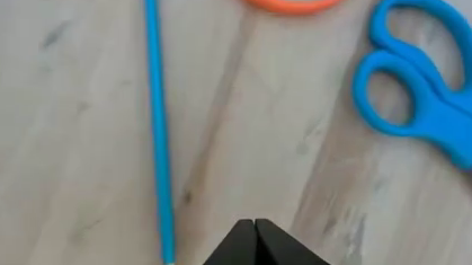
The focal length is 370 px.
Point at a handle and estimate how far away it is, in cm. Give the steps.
Position in the image: (464, 99)
Edges: (422, 73), (466, 20)
Apparent size = sqrt((466 - 422)**2 + (73 - 20)**2) = 69 px
Real size ~ 2.8 cm
Distance from the camera = focal length * real size / apparent size = 370 * 2.8 / 69 = 15.0 cm
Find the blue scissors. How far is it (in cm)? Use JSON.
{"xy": [446, 122], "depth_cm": 14.9}
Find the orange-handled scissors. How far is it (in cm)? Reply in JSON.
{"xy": [276, 5], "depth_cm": 13.6}
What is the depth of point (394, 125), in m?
0.146
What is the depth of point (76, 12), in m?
0.130
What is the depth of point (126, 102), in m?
0.136
